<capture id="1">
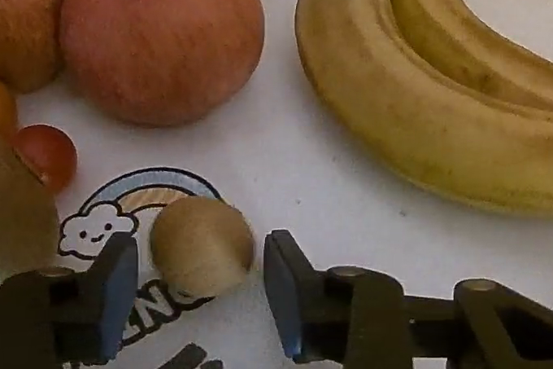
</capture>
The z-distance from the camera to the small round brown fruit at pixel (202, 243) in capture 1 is 14 centimeters.
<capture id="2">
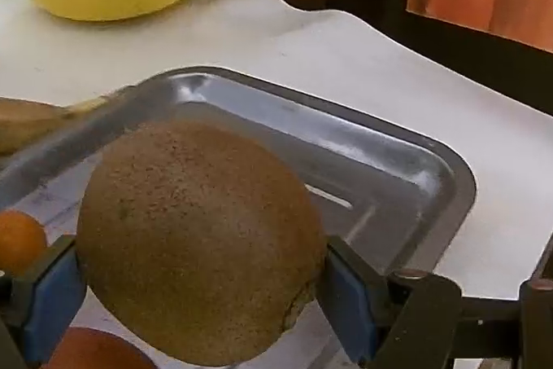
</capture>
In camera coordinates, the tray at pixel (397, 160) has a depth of 30 centimeters.
